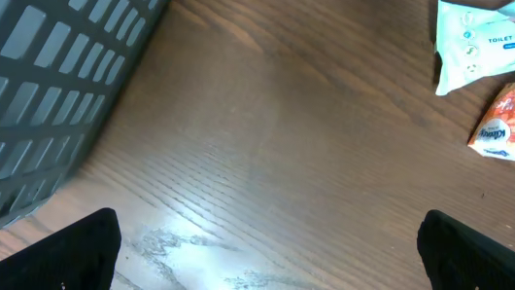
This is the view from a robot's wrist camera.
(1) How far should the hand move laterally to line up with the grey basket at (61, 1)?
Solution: 10.7 centimetres left
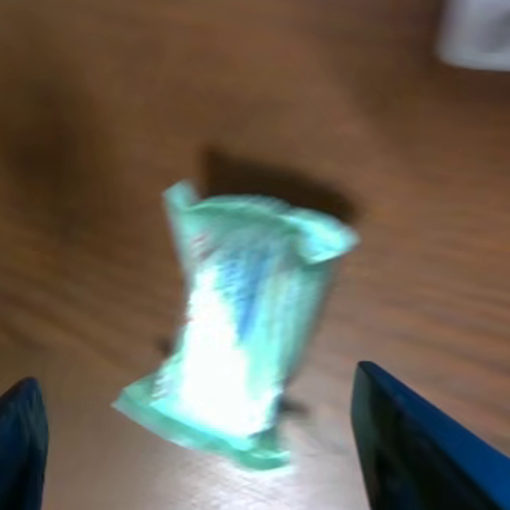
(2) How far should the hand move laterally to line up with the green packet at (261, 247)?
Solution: 3.0 centimetres right
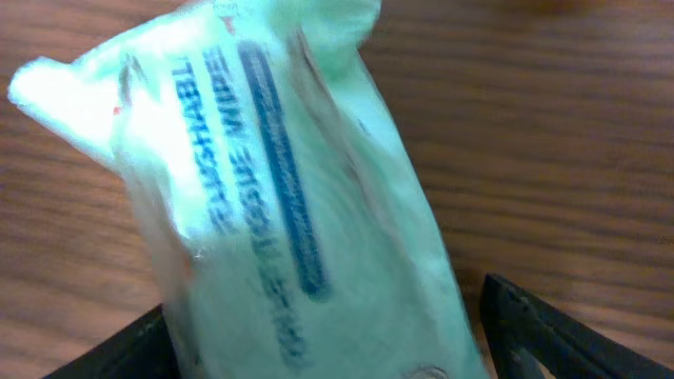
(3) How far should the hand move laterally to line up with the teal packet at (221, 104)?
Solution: 2.0 centimetres left
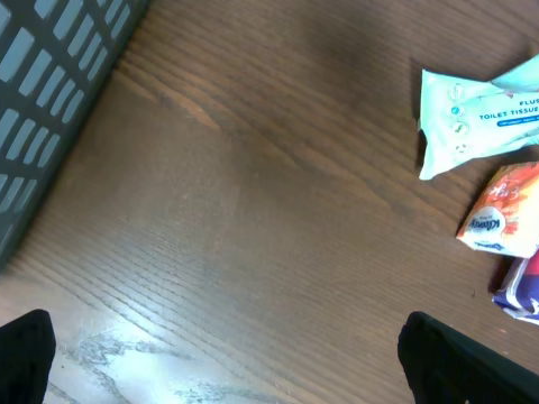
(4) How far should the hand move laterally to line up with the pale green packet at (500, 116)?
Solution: 20.9 centimetres right
